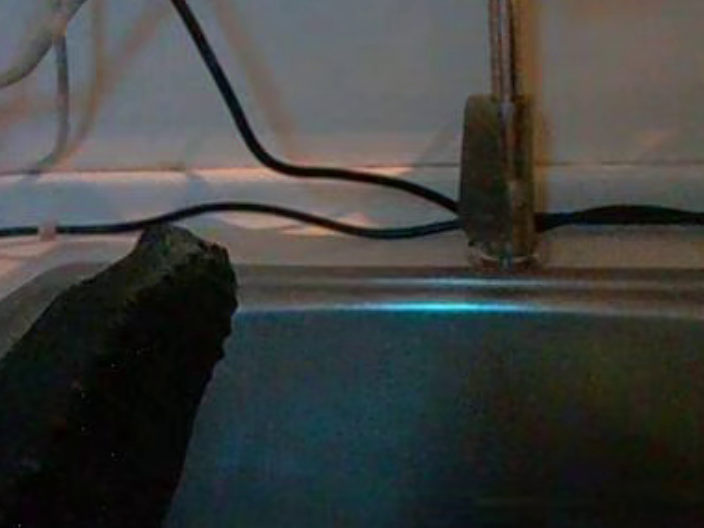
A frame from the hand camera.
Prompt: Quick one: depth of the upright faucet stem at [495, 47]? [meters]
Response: Roughly 0.362 m from the viewpoint.

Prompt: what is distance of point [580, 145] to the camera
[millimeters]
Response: It's 410 mm away.

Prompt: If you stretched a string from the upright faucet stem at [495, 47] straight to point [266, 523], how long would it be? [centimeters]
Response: My estimate is 27.9 cm.

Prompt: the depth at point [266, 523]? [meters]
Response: 0.425 m, roughly.

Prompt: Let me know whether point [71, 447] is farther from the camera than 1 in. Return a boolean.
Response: true

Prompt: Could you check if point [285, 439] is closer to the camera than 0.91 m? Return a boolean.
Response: true

